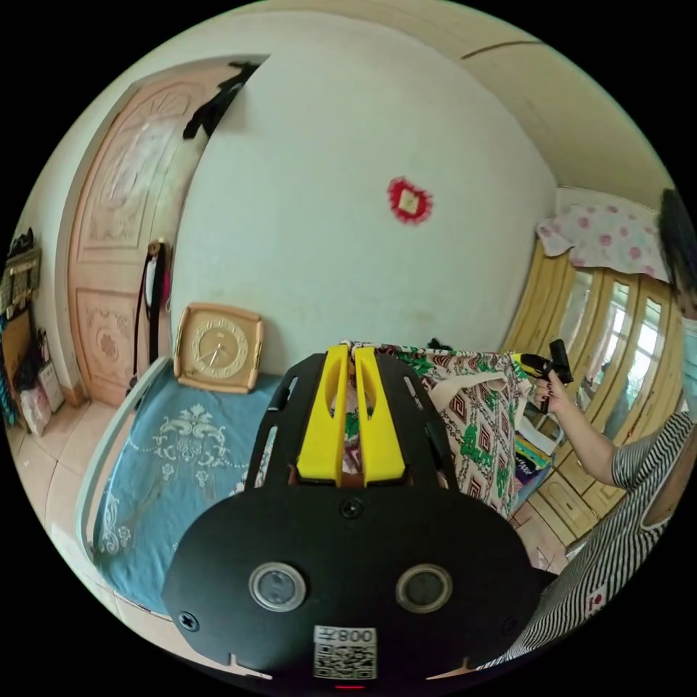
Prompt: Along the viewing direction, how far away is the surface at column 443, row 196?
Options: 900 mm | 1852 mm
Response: 900 mm

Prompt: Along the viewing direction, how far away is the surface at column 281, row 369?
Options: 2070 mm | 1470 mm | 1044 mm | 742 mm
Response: 1044 mm

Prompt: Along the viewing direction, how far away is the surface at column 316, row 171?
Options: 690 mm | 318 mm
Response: 690 mm

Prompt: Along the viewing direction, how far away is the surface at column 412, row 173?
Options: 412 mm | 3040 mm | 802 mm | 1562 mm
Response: 802 mm

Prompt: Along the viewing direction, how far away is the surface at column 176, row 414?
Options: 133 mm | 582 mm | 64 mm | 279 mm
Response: 582 mm

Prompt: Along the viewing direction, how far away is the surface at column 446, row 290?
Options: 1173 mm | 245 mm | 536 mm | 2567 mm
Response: 1173 mm

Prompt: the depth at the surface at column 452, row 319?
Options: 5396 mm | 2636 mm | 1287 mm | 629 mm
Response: 1287 mm

